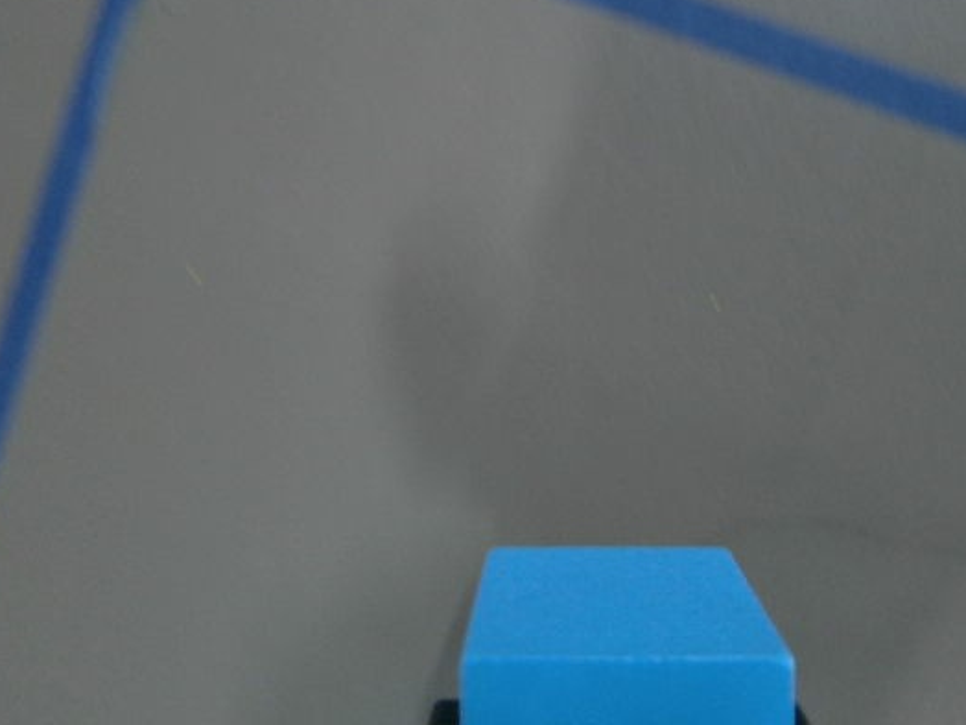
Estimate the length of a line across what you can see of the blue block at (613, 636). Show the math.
Physical span ~ 4.7 cm
Edge pixels: (467, 636), (778, 636)
Span in pixels = 778 - 467 = 311 px
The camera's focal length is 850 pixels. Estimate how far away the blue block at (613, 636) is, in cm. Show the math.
Distance from the camera = focal length * physical span / span in pixels = 850 * 4.7 / 311 = 12.8 cm
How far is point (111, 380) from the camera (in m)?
0.215
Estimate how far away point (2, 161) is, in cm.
21.7
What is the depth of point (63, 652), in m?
0.220
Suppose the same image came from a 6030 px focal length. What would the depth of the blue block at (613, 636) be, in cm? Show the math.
Distance from the camera = focal length * physical span / span in pixels = 6030 * 4.7 / 311 = 91.1 cm
